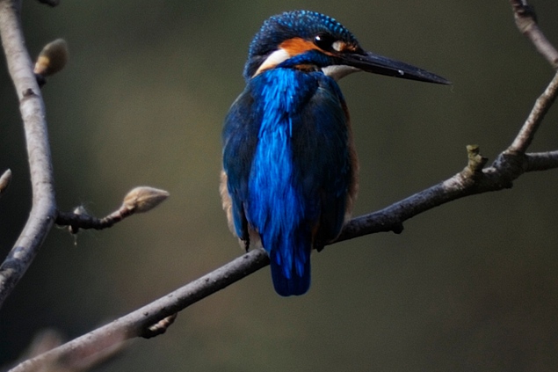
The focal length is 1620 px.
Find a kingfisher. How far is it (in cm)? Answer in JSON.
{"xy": [296, 142], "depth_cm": 65.6}
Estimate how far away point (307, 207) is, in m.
0.640
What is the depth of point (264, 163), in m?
0.650
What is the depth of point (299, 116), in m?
0.663
